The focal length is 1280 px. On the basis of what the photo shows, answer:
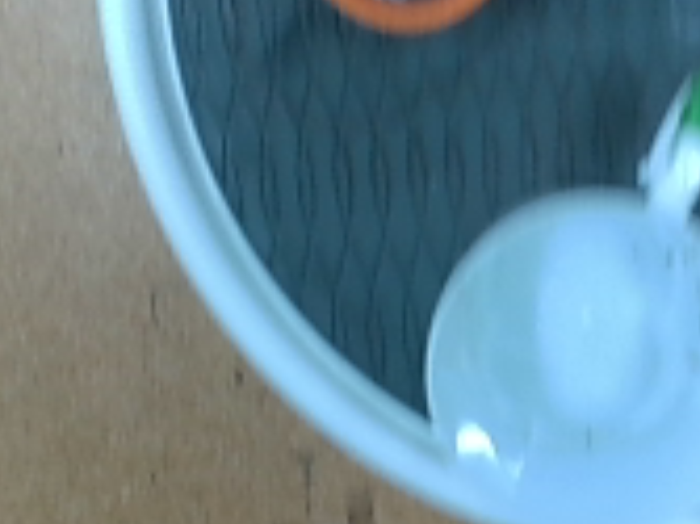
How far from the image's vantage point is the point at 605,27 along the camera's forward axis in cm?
33.2

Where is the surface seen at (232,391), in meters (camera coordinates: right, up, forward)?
(-0.050, -0.055, 0.547)

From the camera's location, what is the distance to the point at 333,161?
34.7 cm

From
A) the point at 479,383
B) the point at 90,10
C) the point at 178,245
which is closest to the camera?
the point at 479,383

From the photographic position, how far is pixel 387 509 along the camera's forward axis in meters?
0.548

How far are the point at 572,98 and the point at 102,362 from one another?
0.930 ft

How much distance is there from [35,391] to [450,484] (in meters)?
0.267

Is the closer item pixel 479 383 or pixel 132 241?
pixel 479 383

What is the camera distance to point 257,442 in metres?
0.550

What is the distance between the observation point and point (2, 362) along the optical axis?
558mm

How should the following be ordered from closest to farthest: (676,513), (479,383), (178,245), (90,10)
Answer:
1. (676,513)
2. (479,383)
3. (178,245)
4. (90,10)

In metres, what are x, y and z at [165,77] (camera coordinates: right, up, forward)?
(-0.048, 0.048, 0.344)

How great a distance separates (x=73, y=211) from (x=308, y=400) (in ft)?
0.744

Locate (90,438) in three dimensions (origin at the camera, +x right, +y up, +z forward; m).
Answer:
(-0.110, -0.076, 0.559)

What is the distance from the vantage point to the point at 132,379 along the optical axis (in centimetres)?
55.2

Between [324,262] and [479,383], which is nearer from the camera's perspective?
[479,383]

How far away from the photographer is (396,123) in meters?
0.344

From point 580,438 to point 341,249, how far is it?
0.082 m

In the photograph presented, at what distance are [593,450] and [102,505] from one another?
29.7 cm

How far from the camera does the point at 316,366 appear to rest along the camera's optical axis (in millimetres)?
350

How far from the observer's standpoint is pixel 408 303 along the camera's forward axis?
0.350 metres

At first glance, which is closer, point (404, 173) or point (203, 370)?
point (404, 173)

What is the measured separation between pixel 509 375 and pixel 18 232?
0.282 m
